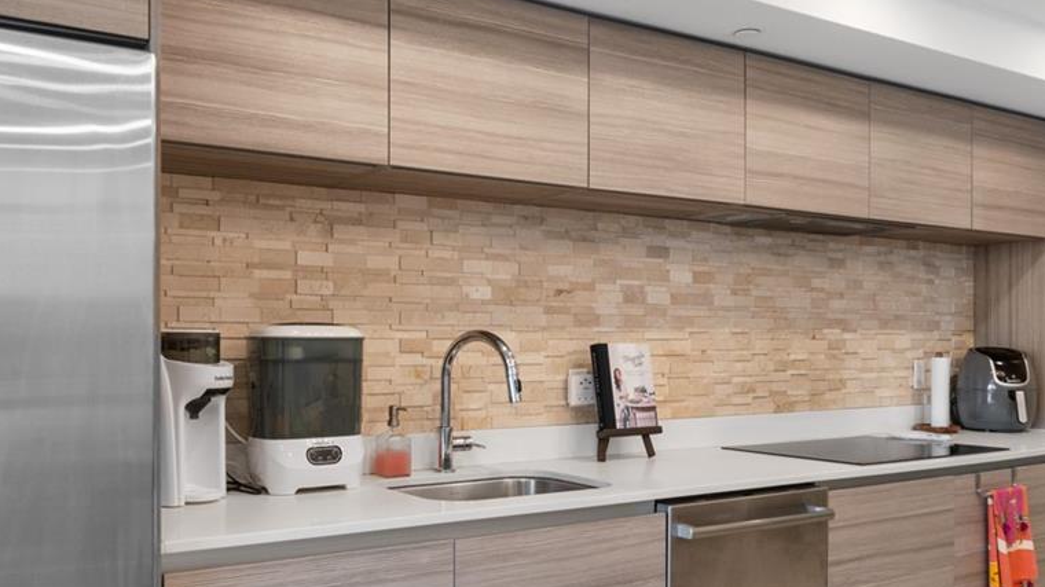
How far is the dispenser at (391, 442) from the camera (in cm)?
256.5
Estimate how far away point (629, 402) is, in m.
2.863
